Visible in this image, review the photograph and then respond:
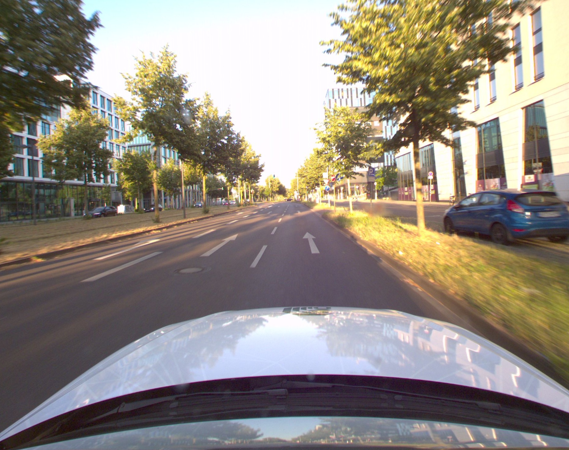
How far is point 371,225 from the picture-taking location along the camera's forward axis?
478 inches

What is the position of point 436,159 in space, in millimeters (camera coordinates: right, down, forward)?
(17371, -7379, 32216)

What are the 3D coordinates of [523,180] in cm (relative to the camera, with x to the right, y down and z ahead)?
(1729, -316, 2019)

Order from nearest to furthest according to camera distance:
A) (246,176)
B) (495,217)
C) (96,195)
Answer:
(495,217), (246,176), (96,195)

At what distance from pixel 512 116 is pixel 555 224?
18870 millimetres

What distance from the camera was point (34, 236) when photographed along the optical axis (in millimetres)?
15915

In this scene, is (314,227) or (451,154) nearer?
(314,227)

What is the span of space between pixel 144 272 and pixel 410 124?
8387 millimetres

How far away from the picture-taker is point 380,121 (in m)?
9.99

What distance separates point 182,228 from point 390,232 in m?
11.5

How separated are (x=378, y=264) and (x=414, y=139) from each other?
3.99 meters

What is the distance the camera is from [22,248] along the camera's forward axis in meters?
10.4

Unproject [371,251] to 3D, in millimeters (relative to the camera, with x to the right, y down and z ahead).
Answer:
(2389, 692, 8084)

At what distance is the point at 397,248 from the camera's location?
7042 millimetres

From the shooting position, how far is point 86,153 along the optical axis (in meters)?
27.5

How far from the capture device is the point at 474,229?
834cm

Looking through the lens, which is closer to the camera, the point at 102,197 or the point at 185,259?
the point at 185,259

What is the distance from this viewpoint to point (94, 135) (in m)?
26.8

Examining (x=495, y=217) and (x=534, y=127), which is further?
(x=534, y=127)

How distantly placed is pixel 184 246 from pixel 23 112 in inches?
228

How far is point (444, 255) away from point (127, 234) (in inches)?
487

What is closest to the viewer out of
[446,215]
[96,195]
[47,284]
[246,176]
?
[47,284]

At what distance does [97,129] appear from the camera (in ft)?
94.0
